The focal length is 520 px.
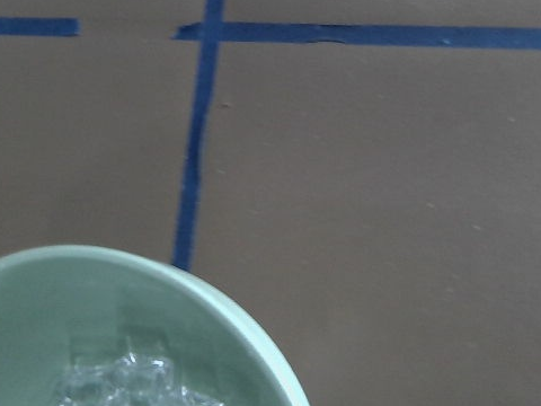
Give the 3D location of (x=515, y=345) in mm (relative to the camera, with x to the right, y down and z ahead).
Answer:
(107, 62, 229)

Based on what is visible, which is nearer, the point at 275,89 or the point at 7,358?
the point at 7,358

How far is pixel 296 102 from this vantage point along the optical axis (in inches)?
9.88

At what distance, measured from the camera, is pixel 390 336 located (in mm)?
238

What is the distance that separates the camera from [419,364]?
236 mm

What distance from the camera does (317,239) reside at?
246 mm

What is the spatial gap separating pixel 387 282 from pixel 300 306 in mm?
42

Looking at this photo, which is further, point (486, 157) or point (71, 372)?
point (486, 157)

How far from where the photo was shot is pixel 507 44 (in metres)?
0.24

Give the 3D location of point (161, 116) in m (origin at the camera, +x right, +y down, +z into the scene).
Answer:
(-0.055, -0.044, 0.262)

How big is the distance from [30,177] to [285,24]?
15.3cm

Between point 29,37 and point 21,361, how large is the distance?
174mm

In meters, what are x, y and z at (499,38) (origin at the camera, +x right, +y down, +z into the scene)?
(0.105, -0.075, 0.236)

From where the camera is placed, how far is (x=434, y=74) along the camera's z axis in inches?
9.47

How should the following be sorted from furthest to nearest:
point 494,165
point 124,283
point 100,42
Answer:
1. point 100,42
2. point 494,165
3. point 124,283

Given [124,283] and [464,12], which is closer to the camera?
[124,283]

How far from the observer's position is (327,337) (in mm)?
243

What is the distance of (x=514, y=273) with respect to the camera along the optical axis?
230 millimetres

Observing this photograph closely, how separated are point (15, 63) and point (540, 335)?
29.1cm

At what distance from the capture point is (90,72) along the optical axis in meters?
0.27

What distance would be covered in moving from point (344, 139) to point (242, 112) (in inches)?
2.03

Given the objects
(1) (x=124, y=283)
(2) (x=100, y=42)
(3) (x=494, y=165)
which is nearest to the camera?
(1) (x=124, y=283)

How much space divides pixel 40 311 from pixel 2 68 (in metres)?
0.16
